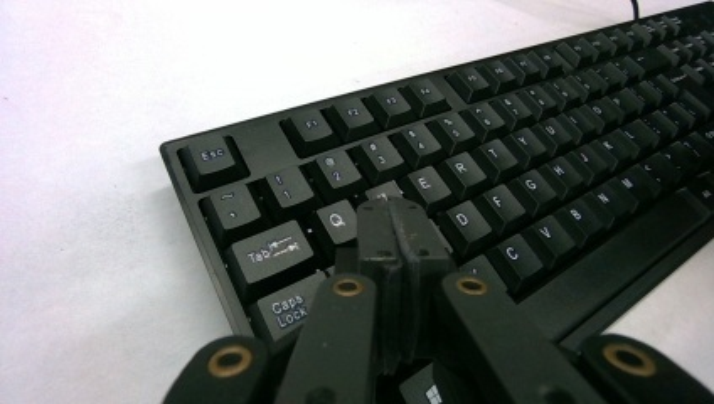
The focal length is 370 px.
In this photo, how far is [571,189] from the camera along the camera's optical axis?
0.151 m

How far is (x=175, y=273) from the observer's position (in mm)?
123

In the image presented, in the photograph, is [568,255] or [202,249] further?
[568,255]

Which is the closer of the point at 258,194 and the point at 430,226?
the point at 430,226

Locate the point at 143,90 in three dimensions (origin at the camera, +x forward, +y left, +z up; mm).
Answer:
(162, 95, 50)

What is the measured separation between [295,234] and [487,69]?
130 millimetres

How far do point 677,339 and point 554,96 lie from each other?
0.386 ft

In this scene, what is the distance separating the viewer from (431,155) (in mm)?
144

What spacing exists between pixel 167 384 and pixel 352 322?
7.9cm

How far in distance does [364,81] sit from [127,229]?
13.0 cm

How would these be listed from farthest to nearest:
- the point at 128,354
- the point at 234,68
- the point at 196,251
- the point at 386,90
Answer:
the point at 234,68, the point at 386,90, the point at 196,251, the point at 128,354

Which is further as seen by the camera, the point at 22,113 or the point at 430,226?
the point at 22,113

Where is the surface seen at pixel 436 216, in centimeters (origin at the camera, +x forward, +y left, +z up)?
(13.5, -2.9, -0.5)

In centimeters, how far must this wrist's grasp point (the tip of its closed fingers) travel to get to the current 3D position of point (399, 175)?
3.2

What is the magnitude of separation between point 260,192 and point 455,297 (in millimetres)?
82

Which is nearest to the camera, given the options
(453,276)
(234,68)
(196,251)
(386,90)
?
(453,276)

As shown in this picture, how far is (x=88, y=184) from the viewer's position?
13.4 cm

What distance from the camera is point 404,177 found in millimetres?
136

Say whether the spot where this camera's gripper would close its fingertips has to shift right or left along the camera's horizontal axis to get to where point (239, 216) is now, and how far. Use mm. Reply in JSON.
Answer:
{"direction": "left", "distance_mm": 46}

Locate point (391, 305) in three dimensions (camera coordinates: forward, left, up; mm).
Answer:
(78, -7, -22)

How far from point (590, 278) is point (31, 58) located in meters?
0.246

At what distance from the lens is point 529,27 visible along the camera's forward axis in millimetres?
258

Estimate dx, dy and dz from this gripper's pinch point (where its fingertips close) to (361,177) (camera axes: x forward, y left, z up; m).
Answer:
(0.018, 0.008, 0.016)

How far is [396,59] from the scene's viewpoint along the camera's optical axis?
20.9 centimetres

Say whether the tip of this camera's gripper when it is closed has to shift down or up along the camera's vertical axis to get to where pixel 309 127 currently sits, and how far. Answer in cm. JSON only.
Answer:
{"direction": "up", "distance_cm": 3.6}

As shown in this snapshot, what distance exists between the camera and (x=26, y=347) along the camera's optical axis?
0.103 meters

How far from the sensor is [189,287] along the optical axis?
0.398 ft
